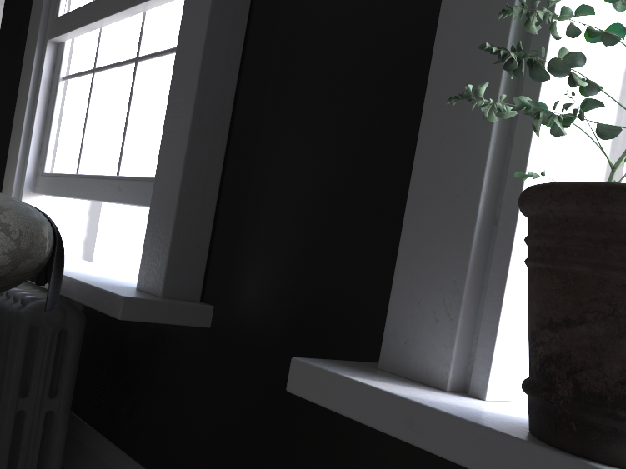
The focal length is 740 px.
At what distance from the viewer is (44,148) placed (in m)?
3.45

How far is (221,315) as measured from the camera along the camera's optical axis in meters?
2.16

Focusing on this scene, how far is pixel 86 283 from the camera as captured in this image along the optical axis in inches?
87.6

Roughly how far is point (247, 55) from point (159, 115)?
19.6 inches

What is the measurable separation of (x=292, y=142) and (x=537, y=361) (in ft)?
3.76

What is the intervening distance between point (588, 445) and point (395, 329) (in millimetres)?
527

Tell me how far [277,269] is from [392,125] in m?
0.51

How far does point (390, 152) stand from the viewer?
1710 mm

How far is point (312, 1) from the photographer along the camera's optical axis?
6.70 ft

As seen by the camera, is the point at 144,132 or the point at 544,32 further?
the point at 144,132

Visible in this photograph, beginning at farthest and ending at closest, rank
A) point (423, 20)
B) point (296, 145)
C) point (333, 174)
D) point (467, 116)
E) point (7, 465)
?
point (7, 465) > point (296, 145) > point (333, 174) > point (423, 20) > point (467, 116)

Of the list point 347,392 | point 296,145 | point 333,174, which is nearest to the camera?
point 347,392

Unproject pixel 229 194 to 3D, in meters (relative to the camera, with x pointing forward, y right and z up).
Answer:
(2.22, -0.25, 0.12)

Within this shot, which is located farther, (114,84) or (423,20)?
(114,84)

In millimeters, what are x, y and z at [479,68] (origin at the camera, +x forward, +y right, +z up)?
(1360, 300, 298)

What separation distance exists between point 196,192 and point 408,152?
790 mm

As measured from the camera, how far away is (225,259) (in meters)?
2.19

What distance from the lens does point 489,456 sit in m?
1.02

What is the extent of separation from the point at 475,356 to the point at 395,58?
30.3 inches

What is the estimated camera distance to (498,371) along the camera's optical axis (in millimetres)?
1285

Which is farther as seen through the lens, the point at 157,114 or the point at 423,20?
the point at 157,114

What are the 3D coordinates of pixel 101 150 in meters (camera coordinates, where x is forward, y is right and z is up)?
(2.98, -0.86, 0.34)

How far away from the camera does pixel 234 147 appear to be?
2.24 m
